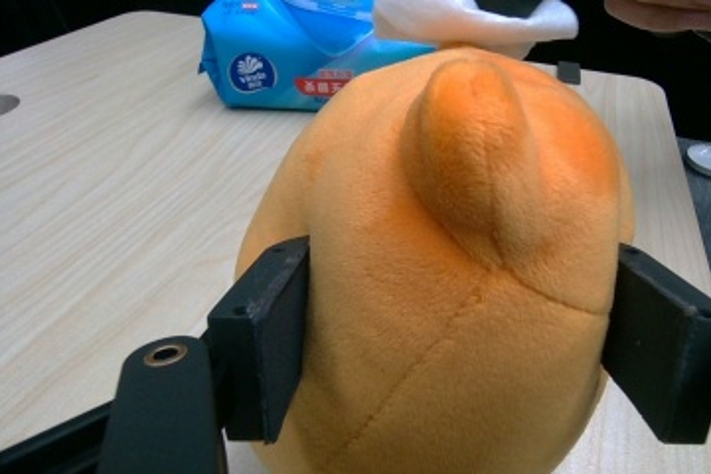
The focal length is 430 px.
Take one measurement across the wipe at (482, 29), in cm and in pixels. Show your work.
Real size ≈ 6.6 cm
Edge pixels: (376, 29), (577, 29)
Size in the image = 577 - 376 = 201 px
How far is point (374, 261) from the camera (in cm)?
7.2
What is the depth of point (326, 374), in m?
0.077
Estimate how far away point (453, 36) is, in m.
0.129
